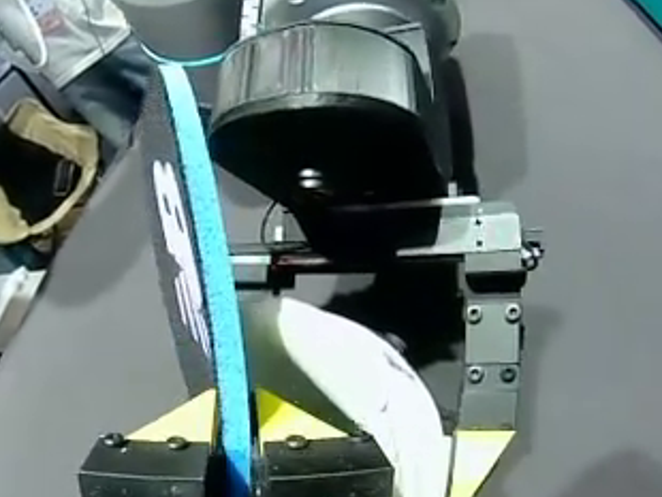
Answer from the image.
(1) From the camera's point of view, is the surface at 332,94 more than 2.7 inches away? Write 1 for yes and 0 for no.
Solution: 1
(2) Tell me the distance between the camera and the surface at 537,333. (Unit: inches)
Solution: Approximately 8.1 inches
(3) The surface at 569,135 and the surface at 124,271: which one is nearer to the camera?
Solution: The surface at 569,135
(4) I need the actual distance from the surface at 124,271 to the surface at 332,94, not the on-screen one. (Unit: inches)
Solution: Approximately 12.0 inches
